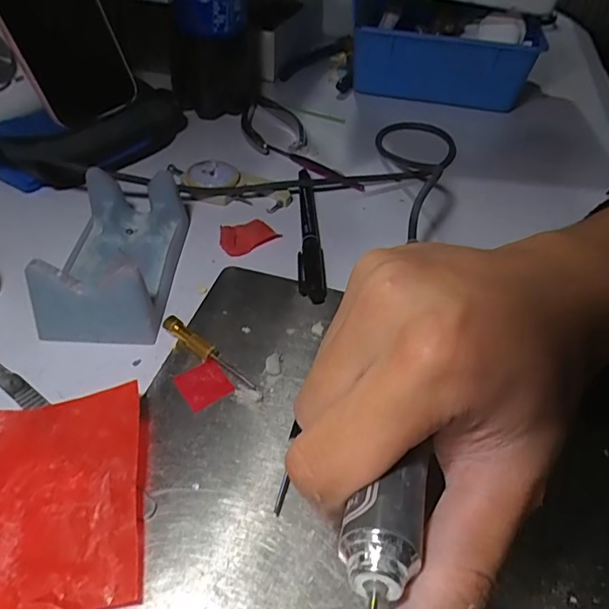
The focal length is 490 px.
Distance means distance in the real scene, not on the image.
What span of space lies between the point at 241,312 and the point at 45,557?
5.57 inches

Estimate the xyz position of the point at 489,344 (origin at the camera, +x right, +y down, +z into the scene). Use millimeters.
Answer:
(49, 10, 129)

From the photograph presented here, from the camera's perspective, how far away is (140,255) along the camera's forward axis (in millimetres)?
290

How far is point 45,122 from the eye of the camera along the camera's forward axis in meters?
0.379

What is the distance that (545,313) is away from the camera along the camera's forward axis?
0.151 metres

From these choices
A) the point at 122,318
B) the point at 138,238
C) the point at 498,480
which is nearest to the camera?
the point at 498,480

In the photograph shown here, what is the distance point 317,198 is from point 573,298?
234mm

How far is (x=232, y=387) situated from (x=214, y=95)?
1.017ft

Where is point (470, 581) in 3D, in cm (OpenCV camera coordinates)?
(4.0, 6.7, 11.9)

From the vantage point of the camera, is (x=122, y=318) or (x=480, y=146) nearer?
(x=122, y=318)

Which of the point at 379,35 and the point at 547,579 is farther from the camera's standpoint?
the point at 379,35

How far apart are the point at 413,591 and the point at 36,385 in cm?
19.4

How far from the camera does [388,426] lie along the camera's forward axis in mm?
125

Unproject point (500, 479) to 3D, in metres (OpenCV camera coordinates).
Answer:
(0.054, 0.048, 0.135)

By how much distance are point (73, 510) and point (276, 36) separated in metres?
0.474

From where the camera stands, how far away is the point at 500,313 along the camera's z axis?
14.0 cm

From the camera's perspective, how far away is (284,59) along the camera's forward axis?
53.0cm

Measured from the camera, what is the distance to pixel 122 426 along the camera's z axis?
0.206m

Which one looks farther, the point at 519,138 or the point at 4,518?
the point at 519,138

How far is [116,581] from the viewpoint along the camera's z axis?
0.170 m

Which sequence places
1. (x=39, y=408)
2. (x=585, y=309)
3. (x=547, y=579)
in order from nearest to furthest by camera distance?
1. (x=585, y=309)
2. (x=547, y=579)
3. (x=39, y=408)

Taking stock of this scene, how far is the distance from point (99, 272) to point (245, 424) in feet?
0.422

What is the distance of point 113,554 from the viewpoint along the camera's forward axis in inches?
6.90
